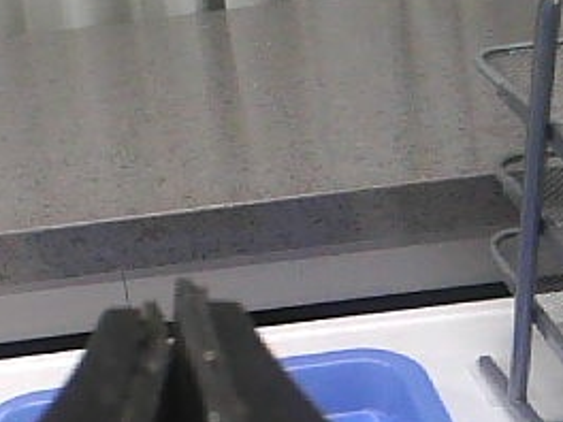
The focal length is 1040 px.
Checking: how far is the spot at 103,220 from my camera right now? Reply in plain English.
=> The picture puts the spot at 103,220 at a depth of 70.2 cm.
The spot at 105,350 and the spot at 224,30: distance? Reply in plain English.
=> Between the spot at 105,350 and the spot at 224,30, the distance is 106.9 cm.
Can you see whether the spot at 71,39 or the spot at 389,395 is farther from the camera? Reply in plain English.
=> Out of the spot at 71,39 and the spot at 389,395, the one further from the camera is the spot at 71,39.
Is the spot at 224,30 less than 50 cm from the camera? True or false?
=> false
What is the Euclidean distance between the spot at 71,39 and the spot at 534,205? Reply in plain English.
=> Taking depth into account, the spot at 71,39 and the spot at 534,205 are 77.7 cm apart.
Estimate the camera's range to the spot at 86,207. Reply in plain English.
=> In this image, the depth of the spot at 86,207 is roughly 72.3 cm.
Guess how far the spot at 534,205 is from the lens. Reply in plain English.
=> The distance from the camera to the spot at 534,205 comes out to 54.0 cm.
